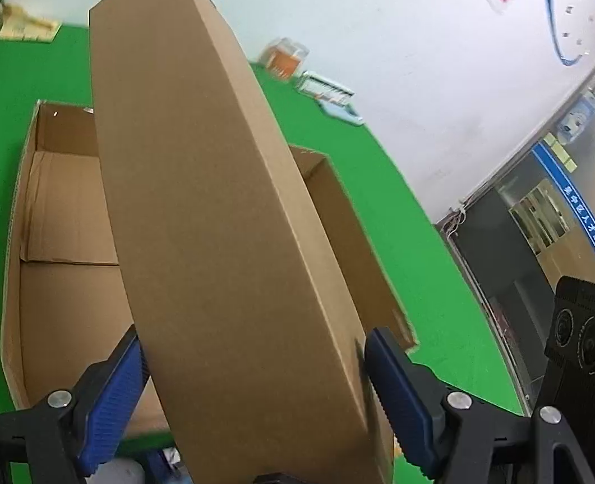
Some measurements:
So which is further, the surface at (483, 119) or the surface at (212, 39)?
the surface at (483, 119)
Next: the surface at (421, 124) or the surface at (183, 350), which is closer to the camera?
the surface at (183, 350)
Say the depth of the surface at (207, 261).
approximately 9.9 centimeters
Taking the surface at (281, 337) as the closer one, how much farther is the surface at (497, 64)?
approximately 111.9 centimeters
